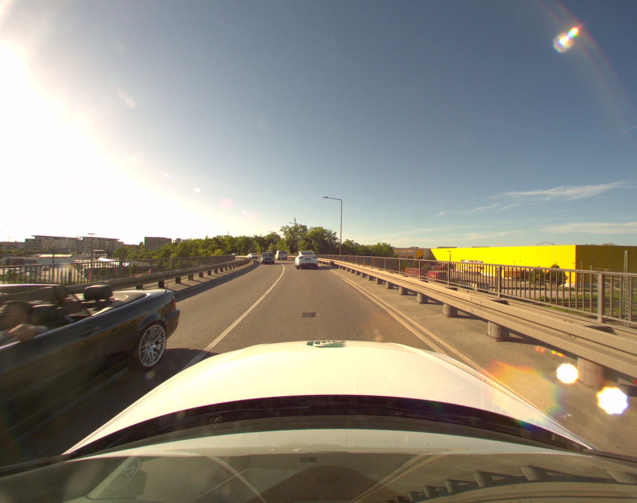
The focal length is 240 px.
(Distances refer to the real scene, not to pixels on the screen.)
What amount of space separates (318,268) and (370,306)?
14.9 meters

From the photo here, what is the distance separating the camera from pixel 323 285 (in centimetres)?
1068

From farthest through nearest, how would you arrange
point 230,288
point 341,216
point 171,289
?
point 341,216 > point 230,288 > point 171,289

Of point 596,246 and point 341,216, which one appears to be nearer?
point 341,216

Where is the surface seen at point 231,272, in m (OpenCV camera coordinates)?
(-6.93, 1.64, 18.03)

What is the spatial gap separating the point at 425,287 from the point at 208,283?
10.3 meters

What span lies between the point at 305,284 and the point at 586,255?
10636cm

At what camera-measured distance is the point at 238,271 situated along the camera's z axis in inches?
743

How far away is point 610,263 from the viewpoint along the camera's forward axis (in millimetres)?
76033

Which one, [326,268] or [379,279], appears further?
[326,268]

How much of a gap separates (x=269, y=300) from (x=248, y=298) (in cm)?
93

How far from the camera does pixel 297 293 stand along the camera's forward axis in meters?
8.70

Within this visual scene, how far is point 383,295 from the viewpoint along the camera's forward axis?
7.81 m

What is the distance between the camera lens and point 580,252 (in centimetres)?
7561

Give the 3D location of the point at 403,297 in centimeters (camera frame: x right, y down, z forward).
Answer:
(244, 141, 718)

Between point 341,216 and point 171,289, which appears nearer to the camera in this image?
point 171,289

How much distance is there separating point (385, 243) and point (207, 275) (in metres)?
61.3

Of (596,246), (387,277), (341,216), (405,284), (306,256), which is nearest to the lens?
(405,284)

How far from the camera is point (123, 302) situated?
3.16 meters

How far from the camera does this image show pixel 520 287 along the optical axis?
21.3 ft

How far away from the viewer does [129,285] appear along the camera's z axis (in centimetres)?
342

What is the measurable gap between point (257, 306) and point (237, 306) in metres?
0.61

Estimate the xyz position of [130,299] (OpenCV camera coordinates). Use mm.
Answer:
(-2445, 618, 3031)
